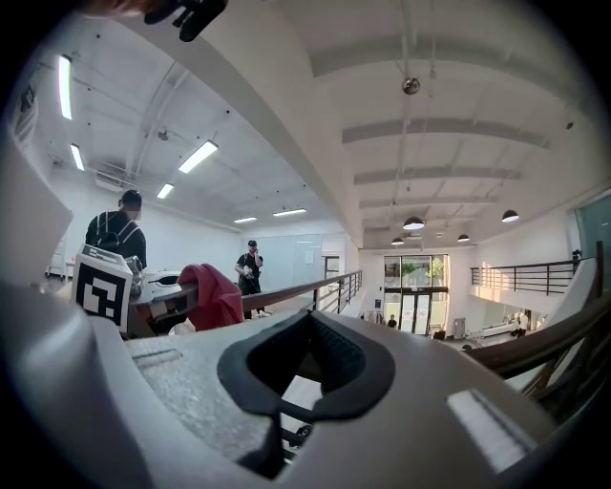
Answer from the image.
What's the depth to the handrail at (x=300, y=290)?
1.274 metres.

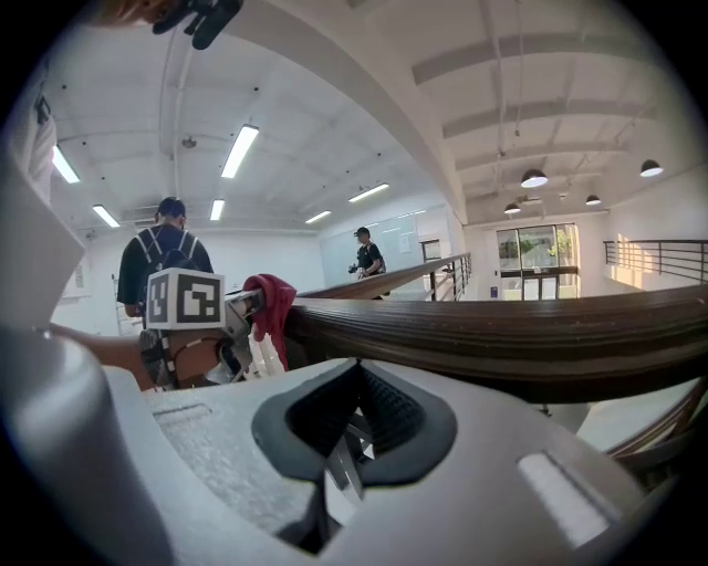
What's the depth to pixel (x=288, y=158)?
3.121 metres.

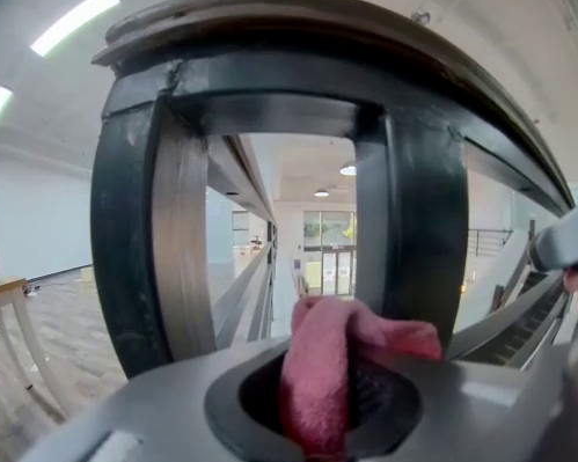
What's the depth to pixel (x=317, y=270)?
8.069 metres.

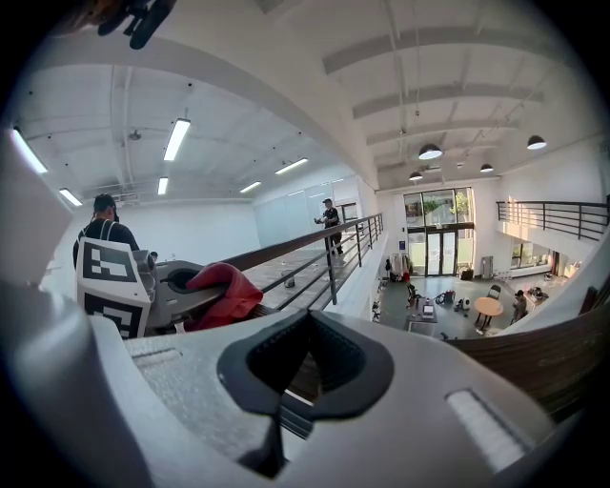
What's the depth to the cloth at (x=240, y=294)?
0.197 metres.

